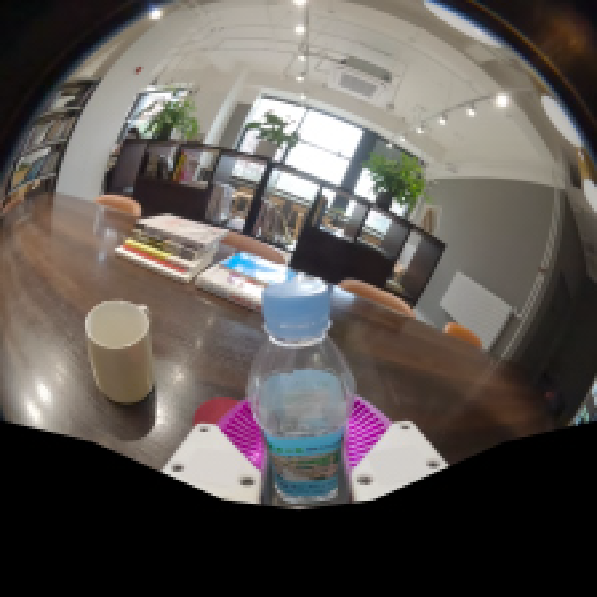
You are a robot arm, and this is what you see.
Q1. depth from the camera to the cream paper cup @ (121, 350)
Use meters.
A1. approximately 0.167 m

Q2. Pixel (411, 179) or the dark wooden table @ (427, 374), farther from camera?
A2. pixel (411, 179)

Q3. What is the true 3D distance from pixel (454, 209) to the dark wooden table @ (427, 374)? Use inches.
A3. approximately 192.9 in

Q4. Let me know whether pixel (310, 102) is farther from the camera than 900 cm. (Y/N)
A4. N

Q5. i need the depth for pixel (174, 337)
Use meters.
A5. approximately 0.330 m

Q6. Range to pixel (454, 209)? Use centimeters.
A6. approximately 385.1 cm

